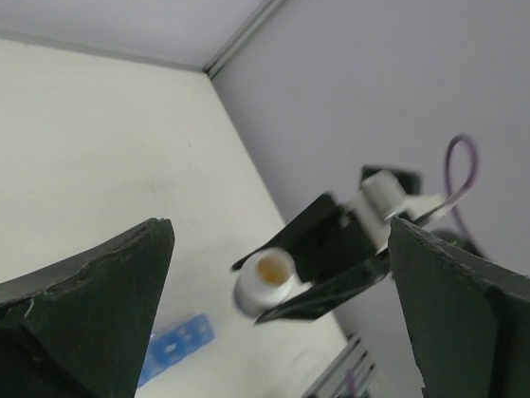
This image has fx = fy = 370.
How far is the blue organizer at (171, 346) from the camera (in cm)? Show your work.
Real span: about 4.2 cm
Edge pixels: (161, 334), (178, 361)
Span in pixels = sqrt((178 - 161)^2 + (361 - 334)^2) = 32 px
Depth = focal length * real span / span in pixels = 370 * 4.2 / 32 = 48.6 cm
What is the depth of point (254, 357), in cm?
59.4
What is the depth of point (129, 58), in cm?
75.0
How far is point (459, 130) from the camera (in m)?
0.67
